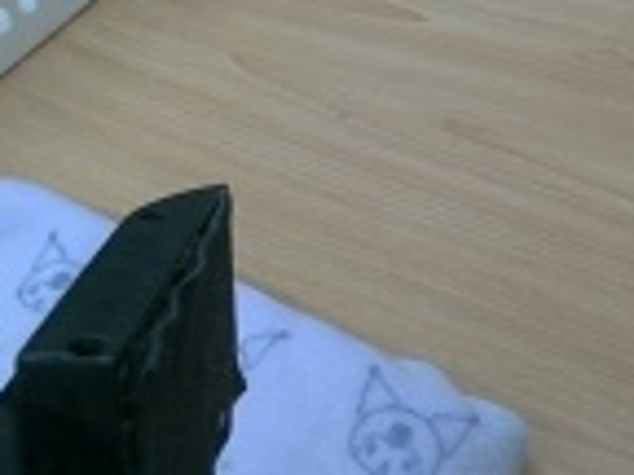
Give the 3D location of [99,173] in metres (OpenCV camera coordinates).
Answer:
(-0.073, -0.022, 0.333)

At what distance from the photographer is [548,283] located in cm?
27.4

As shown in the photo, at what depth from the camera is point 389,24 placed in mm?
372

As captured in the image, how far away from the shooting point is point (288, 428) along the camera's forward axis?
22.0 centimetres

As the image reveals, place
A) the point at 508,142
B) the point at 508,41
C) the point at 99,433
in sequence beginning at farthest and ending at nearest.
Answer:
the point at 508,41 > the point at 508,142 > the point at 99,433

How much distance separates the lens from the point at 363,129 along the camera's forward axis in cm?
33.1

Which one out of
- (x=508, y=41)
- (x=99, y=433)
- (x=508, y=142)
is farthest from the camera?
(x=508, y=41)

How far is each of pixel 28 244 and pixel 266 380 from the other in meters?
0.085

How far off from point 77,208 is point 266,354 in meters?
0.079

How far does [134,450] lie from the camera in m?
0.072

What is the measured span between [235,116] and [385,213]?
7.5cm

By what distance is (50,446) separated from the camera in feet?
0.236

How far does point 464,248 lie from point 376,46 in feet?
0.357

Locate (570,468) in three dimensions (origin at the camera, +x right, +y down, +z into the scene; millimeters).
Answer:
(63, 57, 235)

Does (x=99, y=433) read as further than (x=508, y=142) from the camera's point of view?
No

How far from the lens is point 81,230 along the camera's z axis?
271mm

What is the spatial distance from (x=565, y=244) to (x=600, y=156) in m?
0.041

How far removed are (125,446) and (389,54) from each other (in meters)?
0.301

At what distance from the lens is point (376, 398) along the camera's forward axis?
8.70 inches

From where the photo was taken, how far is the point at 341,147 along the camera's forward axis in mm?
326

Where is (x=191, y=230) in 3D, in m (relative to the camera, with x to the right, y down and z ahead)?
(-0.012, -0.001, 0.091)

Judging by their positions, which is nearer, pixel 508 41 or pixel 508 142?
pixel 508 142
